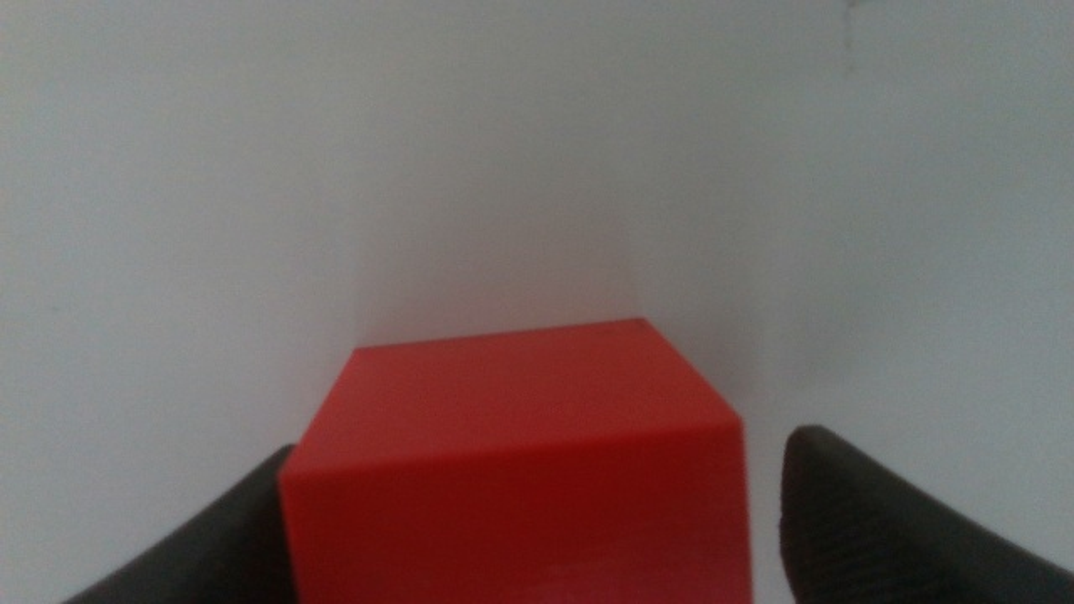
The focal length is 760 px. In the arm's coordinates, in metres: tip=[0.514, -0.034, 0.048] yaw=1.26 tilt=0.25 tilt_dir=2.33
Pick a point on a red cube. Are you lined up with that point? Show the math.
Red cube: at (512, 472)
Going straight down, the gripper lands at: (561, 500)
Error right in the image ≈ -0.009 m
Error up in the image ≈ 0.014 m
Image right, in the arm's axes = (cos(yaw), sin(yaw)) = (cos(1.26), sin(1.26)) = (0.306, 0.952)
Image up, in the arm's axes = (-sin(yaw), cos(yaw)) = (-0.952, 0.306)
Move = error right · image right + error up · image up = -0.009 · (0.306, 0.952) + 0.014 · (-0.952, 0.306) = (-0.016, -0.004) m
New position = tip + move = (0.514, -0.034) + (-0.016, -0.004) = (0.498, -0.038) m
Distance to move = √((-0.016)² + (-0.004)²) = 0.016 m
Lined up (within 0.02 m)? 0.016 < 0.02, so yes
